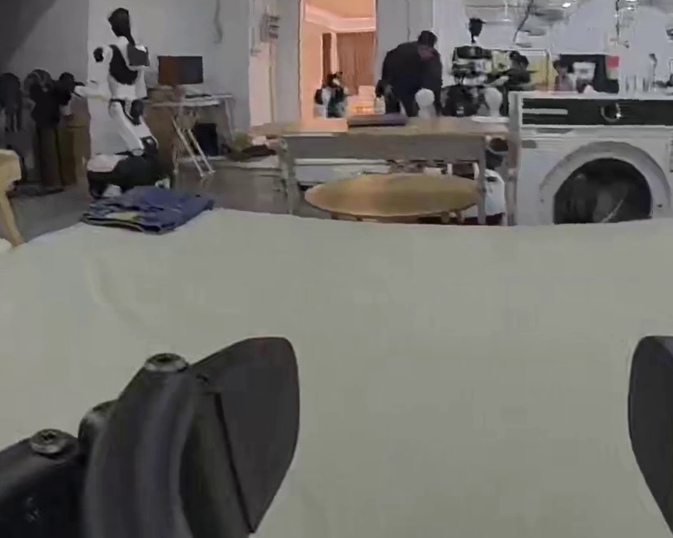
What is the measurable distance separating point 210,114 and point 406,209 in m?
4.683

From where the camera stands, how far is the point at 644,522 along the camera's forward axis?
0.266m

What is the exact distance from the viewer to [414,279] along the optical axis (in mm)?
748

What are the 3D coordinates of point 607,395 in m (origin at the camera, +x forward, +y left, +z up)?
(0.413, -0.260, -0.145)

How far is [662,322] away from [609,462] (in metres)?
0.281

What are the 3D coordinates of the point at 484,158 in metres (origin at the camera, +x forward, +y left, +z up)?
(1.507, -0.506, 0.376)

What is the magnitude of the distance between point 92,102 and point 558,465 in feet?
17.258

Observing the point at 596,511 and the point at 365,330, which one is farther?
the point at 365,330

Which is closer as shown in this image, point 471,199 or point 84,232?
point 84,232

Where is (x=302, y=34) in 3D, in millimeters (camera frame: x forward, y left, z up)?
(6141, 613, 3317)

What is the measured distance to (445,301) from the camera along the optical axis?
2.202 feet

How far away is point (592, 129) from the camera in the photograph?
1203 millimetres

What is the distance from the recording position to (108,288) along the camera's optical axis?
2.362 feet

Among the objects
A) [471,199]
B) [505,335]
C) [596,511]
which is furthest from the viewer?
[471,199]

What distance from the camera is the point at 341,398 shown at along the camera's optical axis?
1.561 ft

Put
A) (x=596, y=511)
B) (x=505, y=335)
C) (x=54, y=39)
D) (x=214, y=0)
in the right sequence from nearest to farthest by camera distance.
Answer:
(x=596, y=511) → (x=505, y=335) → (x=54, y=39) → (x=214, y=0)

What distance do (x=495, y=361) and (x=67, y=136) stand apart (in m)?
4.881

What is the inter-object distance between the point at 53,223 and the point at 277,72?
4.273 meters

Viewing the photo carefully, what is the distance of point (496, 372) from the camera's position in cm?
48.6

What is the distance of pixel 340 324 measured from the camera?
2.053ft

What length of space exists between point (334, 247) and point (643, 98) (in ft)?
3.491

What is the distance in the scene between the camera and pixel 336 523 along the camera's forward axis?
327 millimetres

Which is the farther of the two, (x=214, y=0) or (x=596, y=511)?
(x=214, y=0)
